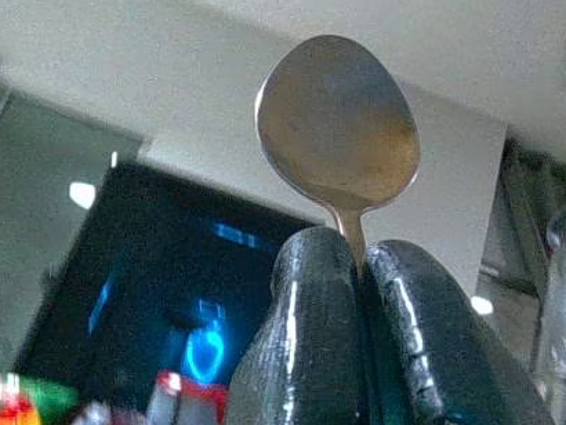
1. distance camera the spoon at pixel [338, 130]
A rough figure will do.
~13 centimeters.
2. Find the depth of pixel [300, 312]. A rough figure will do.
~7 centimeters.
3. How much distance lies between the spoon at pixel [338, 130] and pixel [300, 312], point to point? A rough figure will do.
~7 centimeters.
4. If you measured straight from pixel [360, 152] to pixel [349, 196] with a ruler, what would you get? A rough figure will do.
~1 centimeter.
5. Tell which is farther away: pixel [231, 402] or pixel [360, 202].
Pixel [360, 202].
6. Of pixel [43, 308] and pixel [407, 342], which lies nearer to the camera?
Pixel [407, 342].
